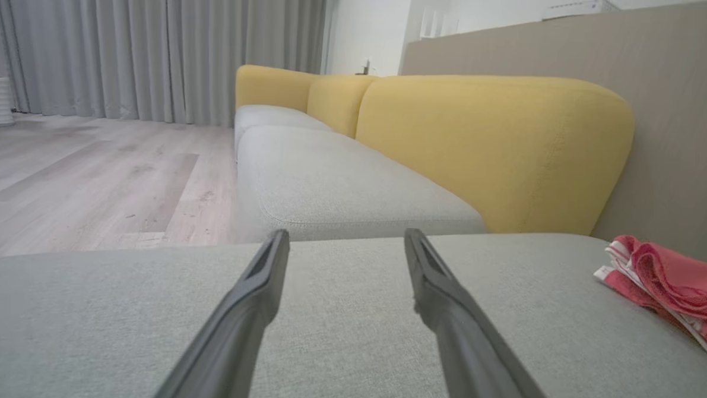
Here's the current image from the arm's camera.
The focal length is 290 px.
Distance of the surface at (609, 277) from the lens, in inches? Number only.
14.2
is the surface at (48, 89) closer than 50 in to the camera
No.
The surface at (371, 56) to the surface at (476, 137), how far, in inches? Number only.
63.3
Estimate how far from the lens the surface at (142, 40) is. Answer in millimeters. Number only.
2717
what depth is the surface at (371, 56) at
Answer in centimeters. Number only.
215.8
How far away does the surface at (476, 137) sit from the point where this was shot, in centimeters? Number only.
81.7
